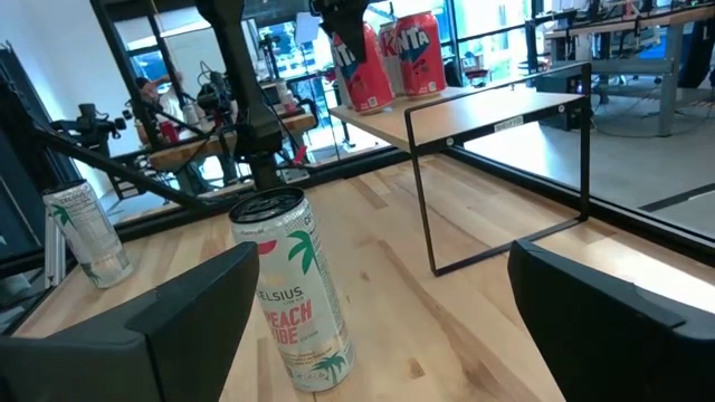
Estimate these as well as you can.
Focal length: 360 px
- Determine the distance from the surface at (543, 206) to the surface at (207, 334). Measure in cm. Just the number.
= 49.2
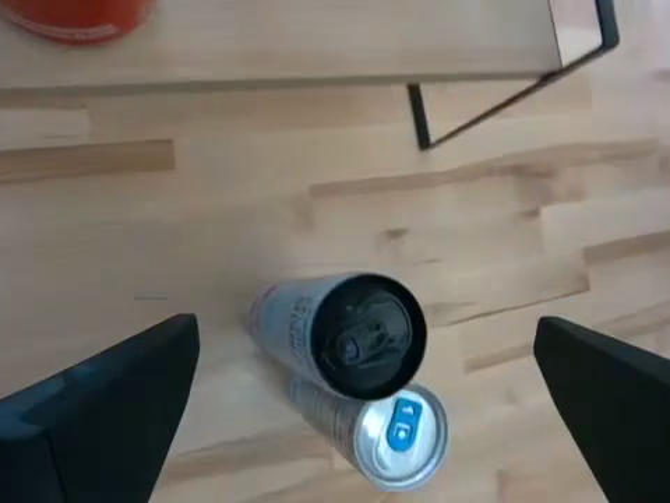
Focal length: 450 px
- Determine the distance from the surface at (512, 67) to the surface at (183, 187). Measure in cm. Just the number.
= 22.8
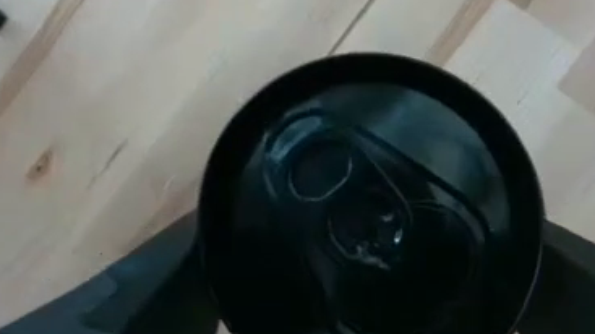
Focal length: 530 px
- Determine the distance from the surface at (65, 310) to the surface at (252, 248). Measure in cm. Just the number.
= 3.1
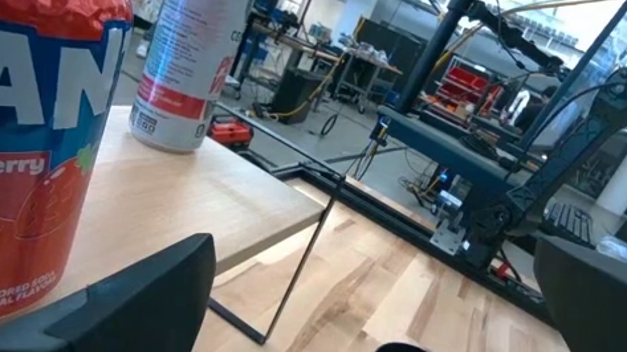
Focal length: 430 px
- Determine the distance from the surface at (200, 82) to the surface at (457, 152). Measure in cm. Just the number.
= 90.3
